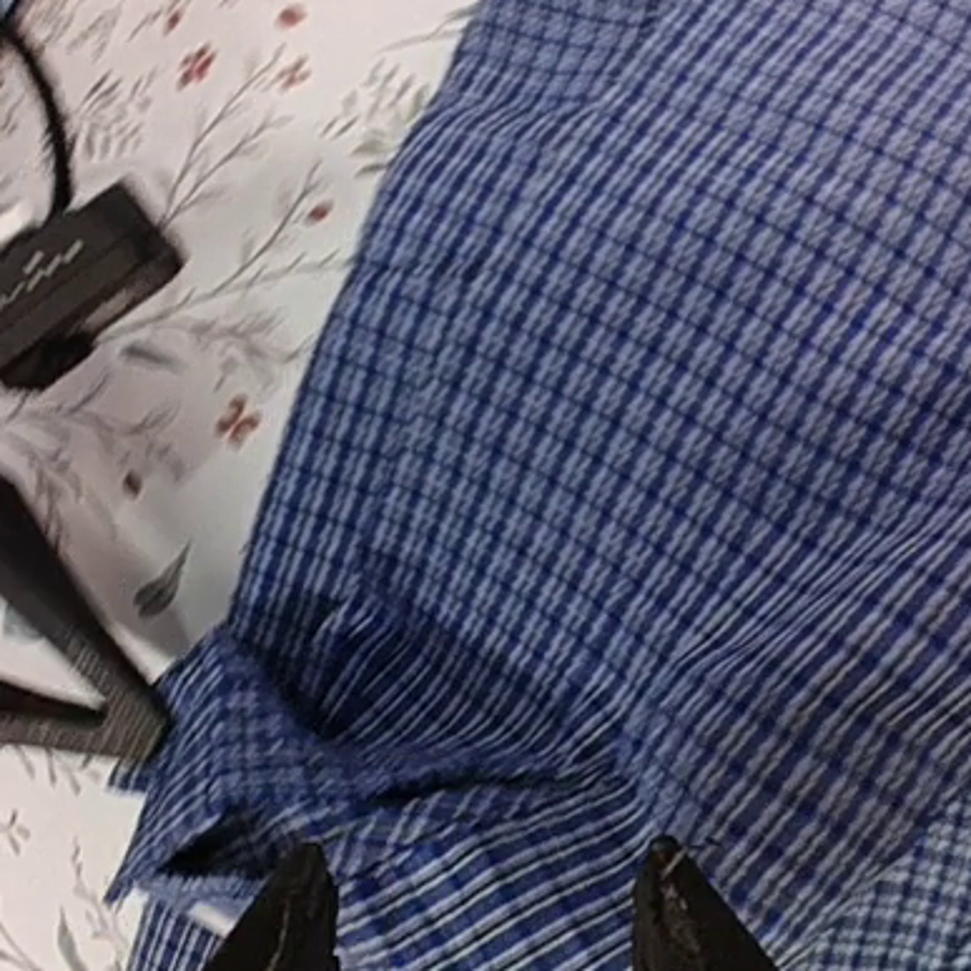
Would you say the cloth near [771, 493] is left or right of the gripper? Right.
For alignment with the cloth near [771, 493], how much vertical motion in the tool frame does the gripper need? Up by 0.008m.
How far ahead of your fingertips is the cloth near [771, 493], counting only the way the gripper faces? 0.081m.
